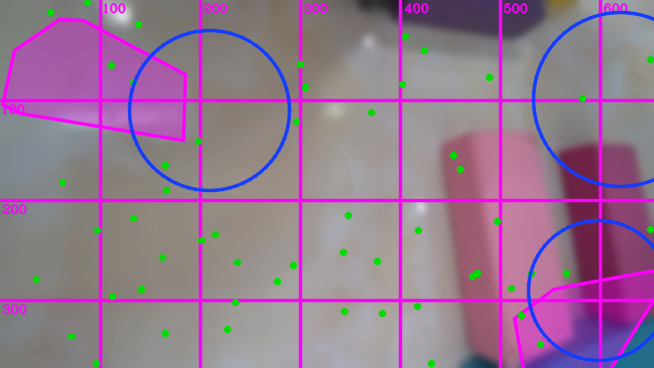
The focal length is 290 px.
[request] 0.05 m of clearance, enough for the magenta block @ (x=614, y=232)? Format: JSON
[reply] {"answer": true}
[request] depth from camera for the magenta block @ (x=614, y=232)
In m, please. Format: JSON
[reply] {"answer_m": 0.105}
